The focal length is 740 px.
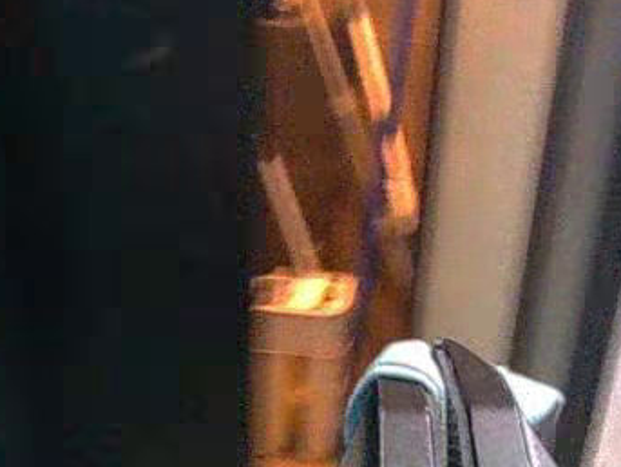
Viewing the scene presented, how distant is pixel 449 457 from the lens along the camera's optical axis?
0.08m

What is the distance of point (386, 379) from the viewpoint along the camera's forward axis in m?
0.09

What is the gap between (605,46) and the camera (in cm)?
89.3

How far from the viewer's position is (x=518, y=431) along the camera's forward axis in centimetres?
8.5

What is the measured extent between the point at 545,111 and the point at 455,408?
2.882 ft

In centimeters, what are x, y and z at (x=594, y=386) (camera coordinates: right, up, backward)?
(41.2, -22.1, -101.7)

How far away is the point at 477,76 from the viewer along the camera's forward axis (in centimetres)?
101.5

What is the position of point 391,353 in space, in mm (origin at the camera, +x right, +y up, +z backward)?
(11, -16, -97)

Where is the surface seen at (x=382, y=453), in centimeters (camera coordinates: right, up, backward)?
(0.8, -2.4, -7.9)

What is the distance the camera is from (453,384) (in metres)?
0.09

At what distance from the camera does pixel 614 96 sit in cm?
92.1

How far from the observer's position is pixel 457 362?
0.10 m

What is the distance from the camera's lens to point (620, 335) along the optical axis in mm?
1008
